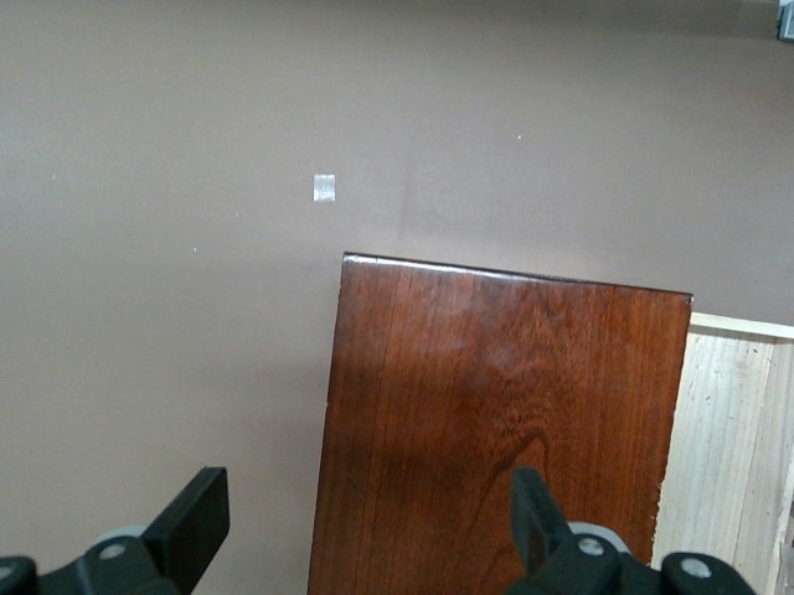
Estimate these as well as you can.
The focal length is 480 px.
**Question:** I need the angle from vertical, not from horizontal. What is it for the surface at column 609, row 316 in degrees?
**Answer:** 90

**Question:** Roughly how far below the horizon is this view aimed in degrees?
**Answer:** 87

